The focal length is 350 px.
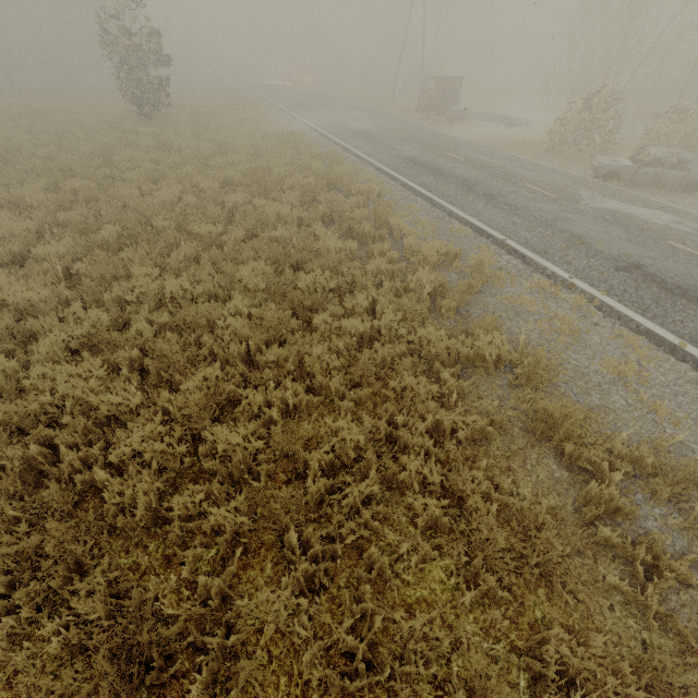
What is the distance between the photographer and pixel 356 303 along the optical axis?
242 inches

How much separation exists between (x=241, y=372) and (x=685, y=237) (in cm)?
1105

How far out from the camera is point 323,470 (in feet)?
13.1

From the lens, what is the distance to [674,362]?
211 inches

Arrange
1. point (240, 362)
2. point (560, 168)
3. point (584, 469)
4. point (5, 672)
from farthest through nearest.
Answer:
point (560, 168) → point (240, 362) → point (584, 469) → point (5, 672)

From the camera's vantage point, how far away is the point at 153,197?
973 cm

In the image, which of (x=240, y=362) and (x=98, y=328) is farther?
(x=98, y=328)

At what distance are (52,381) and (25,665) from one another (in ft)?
10.0

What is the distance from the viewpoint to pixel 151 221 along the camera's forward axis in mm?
8109

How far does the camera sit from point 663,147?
42.7ft

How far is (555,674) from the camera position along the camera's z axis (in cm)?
274

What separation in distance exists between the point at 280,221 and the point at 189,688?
27.3ft

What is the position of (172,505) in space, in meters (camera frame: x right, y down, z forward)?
(-1.68, 1.49, 3.32)

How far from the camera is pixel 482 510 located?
335cm

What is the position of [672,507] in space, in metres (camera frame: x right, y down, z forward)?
(3.36, 1.65, 3.62)

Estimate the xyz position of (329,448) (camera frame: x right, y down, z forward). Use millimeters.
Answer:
(-211, 1105, 3863)

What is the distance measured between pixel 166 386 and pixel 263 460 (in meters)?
2.08

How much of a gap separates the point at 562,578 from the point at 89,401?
5.17 meters

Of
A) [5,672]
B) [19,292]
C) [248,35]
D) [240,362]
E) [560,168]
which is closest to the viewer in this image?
[5,672]

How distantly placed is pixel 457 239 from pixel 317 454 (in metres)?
7.05

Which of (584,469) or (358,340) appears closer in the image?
(584,469)

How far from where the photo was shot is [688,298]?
6.47m

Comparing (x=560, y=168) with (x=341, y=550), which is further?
(x=560, y=168)
